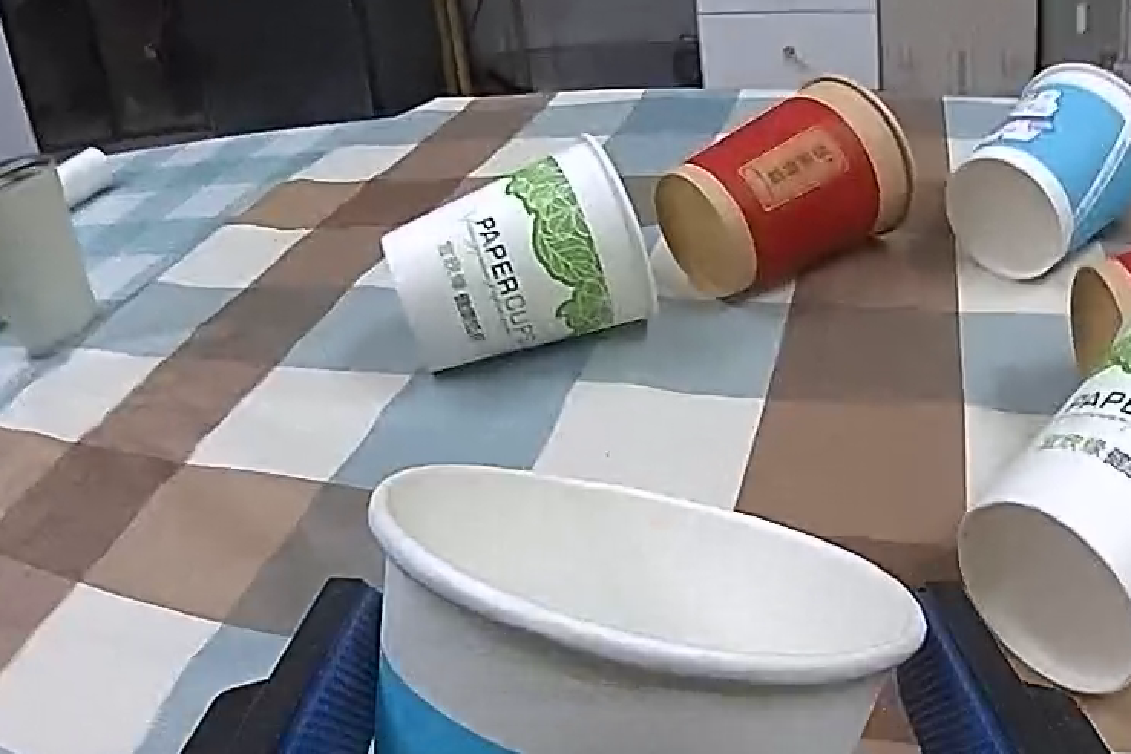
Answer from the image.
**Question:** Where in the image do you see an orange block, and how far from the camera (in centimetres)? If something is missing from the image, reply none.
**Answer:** none

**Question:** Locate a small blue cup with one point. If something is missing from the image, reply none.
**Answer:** (1056, 193)

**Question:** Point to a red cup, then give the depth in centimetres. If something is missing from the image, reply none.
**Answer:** (793, 204), 38.5 cm

